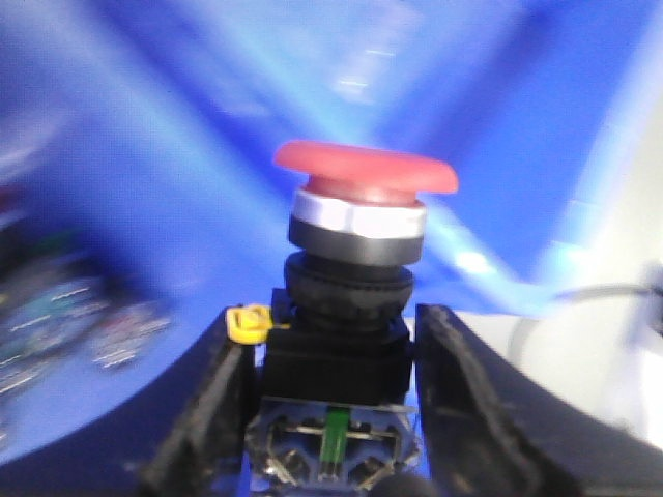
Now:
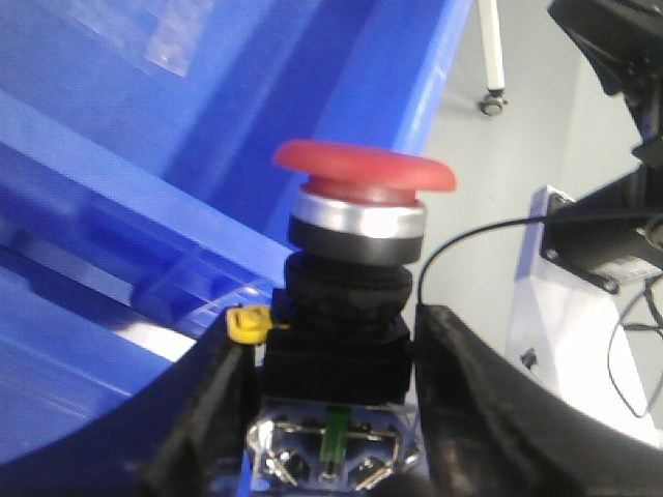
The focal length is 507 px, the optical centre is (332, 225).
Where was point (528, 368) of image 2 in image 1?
hidden
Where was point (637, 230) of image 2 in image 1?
out of view
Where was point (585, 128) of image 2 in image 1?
out of view
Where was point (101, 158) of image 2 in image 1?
hidden
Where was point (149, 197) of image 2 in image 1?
hidden
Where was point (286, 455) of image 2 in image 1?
moved
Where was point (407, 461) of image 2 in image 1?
moved
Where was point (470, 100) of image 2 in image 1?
hidden
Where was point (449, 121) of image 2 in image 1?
hidden
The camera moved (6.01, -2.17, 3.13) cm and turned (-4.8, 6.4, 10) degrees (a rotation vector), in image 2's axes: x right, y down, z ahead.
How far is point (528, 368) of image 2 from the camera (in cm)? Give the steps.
Match in image 1: hidden, so can't triangulate
Depth by eye ≈ 55.4 cm
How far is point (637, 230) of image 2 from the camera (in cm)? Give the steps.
Match in image 1: out of view, so can't triangulate
Depth by eye ≈ 42.6 cm
